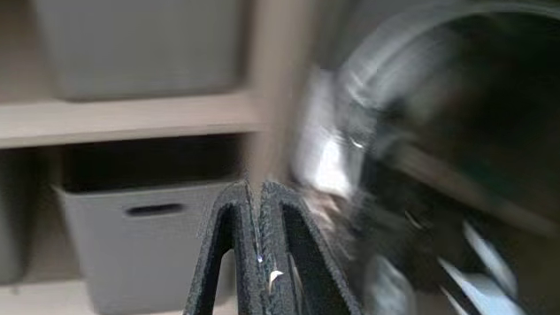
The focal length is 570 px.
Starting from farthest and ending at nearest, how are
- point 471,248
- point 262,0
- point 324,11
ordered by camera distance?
point 262,0 > point 324,11 > point 471,248

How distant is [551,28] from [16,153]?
2.796 feet

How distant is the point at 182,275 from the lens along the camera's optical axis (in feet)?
2.83

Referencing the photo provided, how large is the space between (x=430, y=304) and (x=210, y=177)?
585mm

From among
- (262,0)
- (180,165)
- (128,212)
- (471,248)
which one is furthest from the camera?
(180,165)

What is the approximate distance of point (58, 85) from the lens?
67.4cm

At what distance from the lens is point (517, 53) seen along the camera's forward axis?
259 millimetres

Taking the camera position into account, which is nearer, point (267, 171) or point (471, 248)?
point (471, 248)

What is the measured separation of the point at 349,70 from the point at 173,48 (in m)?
0.32

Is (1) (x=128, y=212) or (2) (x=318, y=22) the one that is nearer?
(2) (x=318, y=22)

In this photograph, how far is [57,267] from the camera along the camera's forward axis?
0.97 metres

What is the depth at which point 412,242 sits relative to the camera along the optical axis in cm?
34.3

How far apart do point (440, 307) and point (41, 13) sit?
0.52 m

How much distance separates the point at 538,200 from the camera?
25.3 cm

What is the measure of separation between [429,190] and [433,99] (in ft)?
0.16

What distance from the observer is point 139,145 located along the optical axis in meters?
0.93

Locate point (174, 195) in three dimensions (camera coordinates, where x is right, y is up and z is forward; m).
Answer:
(-0.145, -0.052, 0.757)

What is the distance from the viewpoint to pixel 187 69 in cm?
69.7

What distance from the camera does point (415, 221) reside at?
0.34m

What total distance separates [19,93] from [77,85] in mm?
86

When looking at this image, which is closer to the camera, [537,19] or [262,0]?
[537,19]

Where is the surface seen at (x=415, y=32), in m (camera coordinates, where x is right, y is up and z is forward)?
(0.072, 0.067, 0.331)

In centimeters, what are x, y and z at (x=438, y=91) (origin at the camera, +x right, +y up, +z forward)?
(8.0, 3.3, 31.5)
